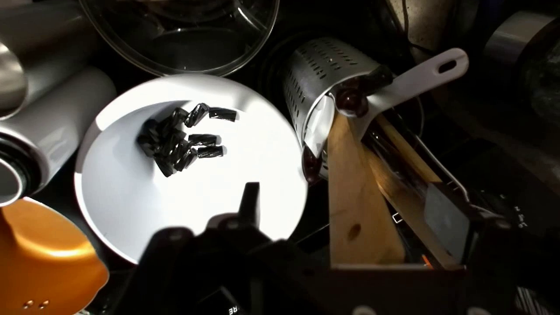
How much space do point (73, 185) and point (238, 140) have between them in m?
0.222

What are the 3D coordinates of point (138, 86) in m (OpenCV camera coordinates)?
(-0.147, -0.073, 0.328)

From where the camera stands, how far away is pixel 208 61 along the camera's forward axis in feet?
1.437

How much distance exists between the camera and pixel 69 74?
331mm

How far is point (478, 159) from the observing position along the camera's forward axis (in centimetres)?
38.9

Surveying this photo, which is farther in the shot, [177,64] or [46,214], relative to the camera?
[46,214]

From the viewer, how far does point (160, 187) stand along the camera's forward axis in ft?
1.657

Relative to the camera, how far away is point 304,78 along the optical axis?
1.062ft

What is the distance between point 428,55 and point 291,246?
502 mm

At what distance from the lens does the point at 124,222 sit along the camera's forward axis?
1.409 feet

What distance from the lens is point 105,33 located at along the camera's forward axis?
0.377m

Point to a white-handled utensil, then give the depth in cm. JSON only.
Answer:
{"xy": [419, 81], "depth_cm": 23.1}

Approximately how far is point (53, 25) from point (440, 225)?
1.171 ft

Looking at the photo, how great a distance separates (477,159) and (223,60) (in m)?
0.348

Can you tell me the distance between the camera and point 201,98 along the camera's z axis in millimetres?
332

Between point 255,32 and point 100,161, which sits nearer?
point 100,161

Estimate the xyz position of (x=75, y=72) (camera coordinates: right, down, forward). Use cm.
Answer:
(-22.6, -9.3, 34.9)

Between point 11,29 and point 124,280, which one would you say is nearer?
point 11,29
